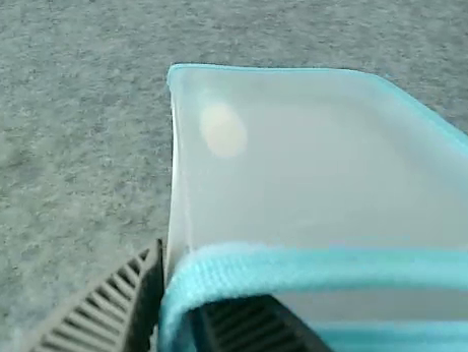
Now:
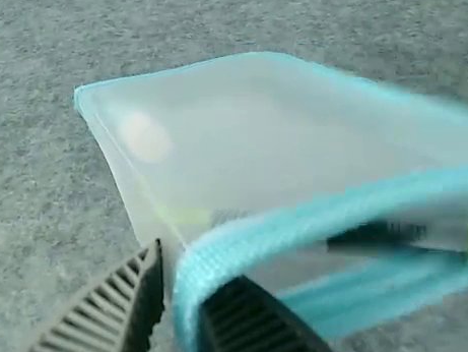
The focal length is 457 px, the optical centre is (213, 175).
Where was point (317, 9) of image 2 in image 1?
[405, 19]
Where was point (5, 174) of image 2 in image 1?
[82, 148]
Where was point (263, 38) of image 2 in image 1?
[347, 42]
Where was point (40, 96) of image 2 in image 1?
[119, 75]
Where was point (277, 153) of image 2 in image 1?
[358, 161]
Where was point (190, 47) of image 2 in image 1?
[271, 44]
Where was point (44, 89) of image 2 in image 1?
[123, 69]
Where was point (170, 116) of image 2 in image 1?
[249, 111]
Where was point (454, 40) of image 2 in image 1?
out of view
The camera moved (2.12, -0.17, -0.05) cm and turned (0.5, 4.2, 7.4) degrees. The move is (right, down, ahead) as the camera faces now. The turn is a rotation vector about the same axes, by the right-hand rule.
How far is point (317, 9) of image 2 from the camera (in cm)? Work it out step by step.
In image 1: (405, 19)
Lens distortion: small
Corrected for the turn = (405, 19) rotated by (-0.5, -4.2, -7.4) degrees = (346, 7)
Disparity in x = 346 − 317 = 29 px
Pixels from centre = 346 − 213 = 133 px
Depth = (focal length × move right − pixels from centre × move ahead) ÷ disparity = (457 × 2.12 − 133 × (-0.05)) ÷ 29 = (968.84 − (-6.65)) ÷ 29 = 975.49 ÷ 29 = 33.6 cm
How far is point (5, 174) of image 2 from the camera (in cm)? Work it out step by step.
In image 1: (82, 148)
Lens distortion: small
Corrected for the turn = (82, 148) rotated by (-0.5, -4.2, -7.4) degrees = (43, 171)
Disparity in x = 43 − 5 = 38 px
Pixels from centre = 43 − 213 = -170 px
Depth = (focal length × move right − pixels from centre × move ahead) ÷ disparity = (457 × 2.12 − (-170) × (-0.05)) ÷ 38 = (968.84 − 8.5) ÷ 38 = 960.34 ÷ 38 = 25.3 cm
